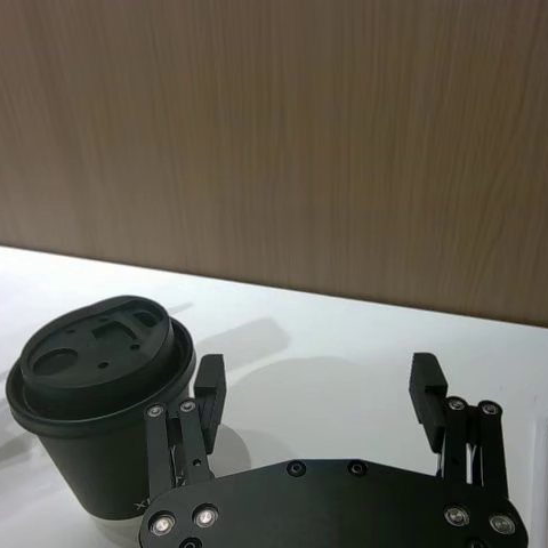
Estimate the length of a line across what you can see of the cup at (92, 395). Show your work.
True size ≈ 9.4 cm
Edges: (62, 475), (132, 295)
Size in pixels = √((132 − 62)² + (475 − 295)²) = 193 px
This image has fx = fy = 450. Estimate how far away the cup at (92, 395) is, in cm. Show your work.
Depth = focal length × true size ÷ size in pixels = 450 × 9.4 ÷ 193 = 21.9 cm
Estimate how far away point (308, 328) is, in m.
0.409
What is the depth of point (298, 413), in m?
0.317
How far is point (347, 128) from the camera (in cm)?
37.7
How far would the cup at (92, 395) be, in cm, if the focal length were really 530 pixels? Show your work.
Depth = focal length × true size ÷ size in pixels = 530 × 9.4 ÷ 193 = 25.8 cm
